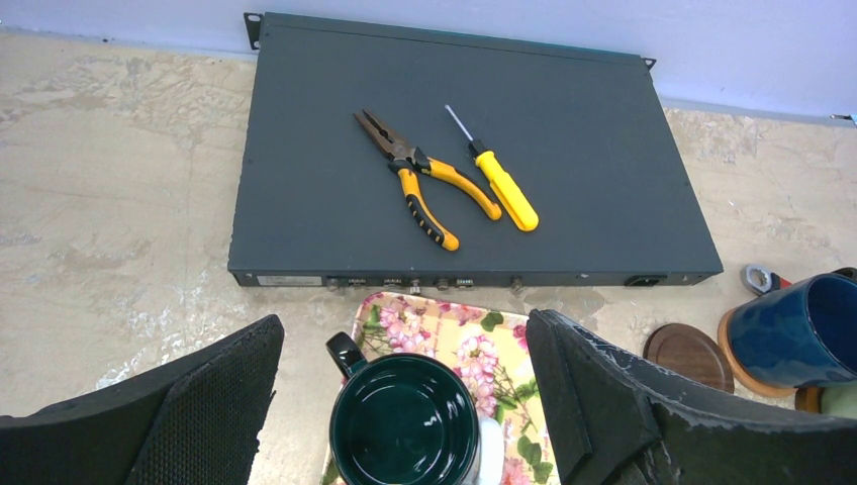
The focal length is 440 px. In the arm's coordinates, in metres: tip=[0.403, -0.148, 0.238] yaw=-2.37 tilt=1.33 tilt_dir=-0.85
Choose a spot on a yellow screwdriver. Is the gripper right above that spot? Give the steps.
Yellow screwdriver: pixel (504, 186)
Where the gripper would land: (374, 402)
Gap right in the image ≈ 0.101 m
Gap up in the image ≈ 0.180 m
Image right, in the arm's axes = (cos(yaw), sin(yaw)) = (cos(-2.37), sin(-2.37)) = (-0.717, -0.697)
Image up, in the arm's axes = (-sin(yaw), cos(yaw)) = (0.697, -0.717)
Move = gap right * image right + gap up * image up = 0.101 * (-0.717, -0.697) + 0.180 * (0.697, -0.717) = (0.053, -0.199) m
New position = tip + move = (0.403, -0.148) + (0.053, -0.199) = (0.456, -0.347) m
Distance to move = sqrt(0.053^2 + (-0.199)^2) = 0.206 m
Lined up (within 0.02 m)? 0.206 >= 0.02, so no
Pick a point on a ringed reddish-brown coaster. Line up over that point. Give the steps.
Ringed reddish-brown coaster: pixel (682, 349)
Where the gripper would land: (374, 402)
Gap right in the image ≈ 0.288 m
Gap up in the image ≈ 0.059 m
Image right, in the arm's axes = (cos(yaw), sin(yaw)) = (cos(-2.37), sin(-2.37)) = (-0.717, -0.697)
Image up, in the arm's axes = (-sin(yaw), cos(yaw)) = (0.697, -0.717)
Move = gap right * image right + gap up * image up = 0.288 * (-0.717, -0.697) + 0.059 * (0.697, -0.717) = (-0.165, -0.243) m
New position = tip + move = (0.403, -0.148) + (-0.165, -0.243) = (0.238, -0.391) m
Distance to move = sqrt((-0.165)^2 + (-0.243)^2) = 0.294 m
Already lined up (within 0.02 m)? 0.294 >= 0.02, so no
